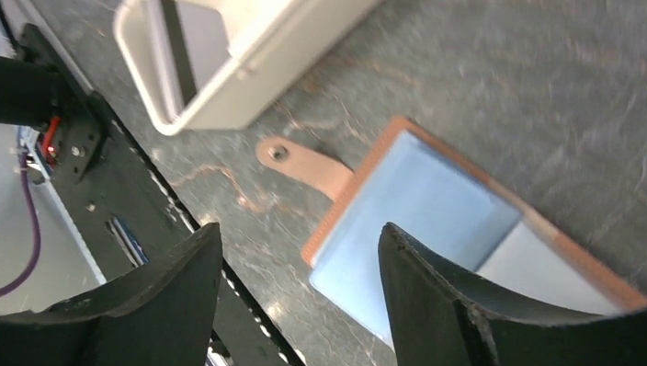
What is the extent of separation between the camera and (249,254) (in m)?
0.272

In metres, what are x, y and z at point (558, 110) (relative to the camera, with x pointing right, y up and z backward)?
(0.105, 0.032, -0.182)

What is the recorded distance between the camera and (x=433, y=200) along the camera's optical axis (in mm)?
197

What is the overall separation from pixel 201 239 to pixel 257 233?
0.148 m

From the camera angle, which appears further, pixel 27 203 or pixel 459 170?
pixel 27 203

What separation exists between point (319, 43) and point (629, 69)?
145mm

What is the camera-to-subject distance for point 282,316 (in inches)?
10.18

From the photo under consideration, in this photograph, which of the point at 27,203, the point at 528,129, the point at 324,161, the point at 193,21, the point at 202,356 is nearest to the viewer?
the point at 202,356

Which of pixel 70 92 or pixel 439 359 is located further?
pixel 70 92

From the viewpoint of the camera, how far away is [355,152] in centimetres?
23.2

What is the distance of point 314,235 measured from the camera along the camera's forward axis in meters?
0.240

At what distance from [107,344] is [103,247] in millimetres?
336

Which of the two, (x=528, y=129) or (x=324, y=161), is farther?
(x=324, y=161)

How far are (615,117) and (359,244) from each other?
12.7 centimetres

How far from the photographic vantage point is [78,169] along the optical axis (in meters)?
0.365

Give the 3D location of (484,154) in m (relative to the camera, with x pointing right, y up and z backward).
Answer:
(0.079, 0.014, -0.198)

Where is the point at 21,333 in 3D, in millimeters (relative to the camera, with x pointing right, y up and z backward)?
(-34, -17, -43)

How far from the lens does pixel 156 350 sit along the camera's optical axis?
81 millimetres

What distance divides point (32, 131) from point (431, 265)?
0.474 meters

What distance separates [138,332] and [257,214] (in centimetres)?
19.6

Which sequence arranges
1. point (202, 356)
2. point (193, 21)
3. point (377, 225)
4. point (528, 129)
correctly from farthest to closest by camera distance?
1. point (193, 21)
2. point (377, 225)
3. point (528, 129)
4. point (202, 356)

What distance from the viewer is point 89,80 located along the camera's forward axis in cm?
37.3

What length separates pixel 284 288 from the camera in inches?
10.12
